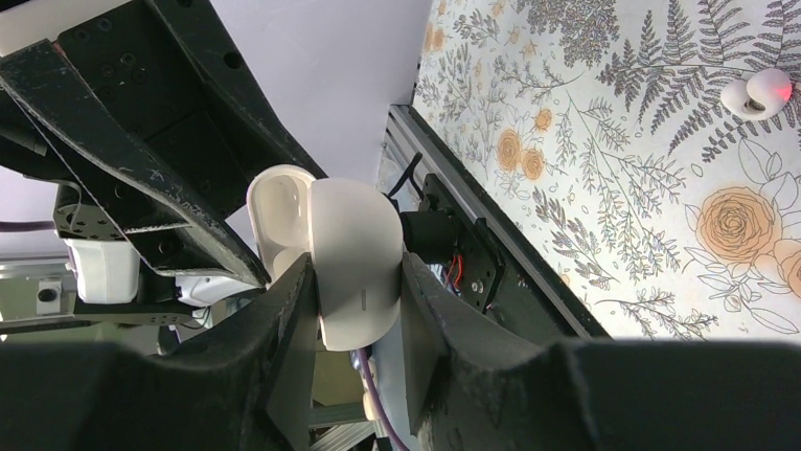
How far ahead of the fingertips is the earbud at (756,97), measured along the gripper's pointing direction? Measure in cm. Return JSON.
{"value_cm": 9.3}

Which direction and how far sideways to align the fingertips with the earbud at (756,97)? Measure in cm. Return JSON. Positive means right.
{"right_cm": 18.7}

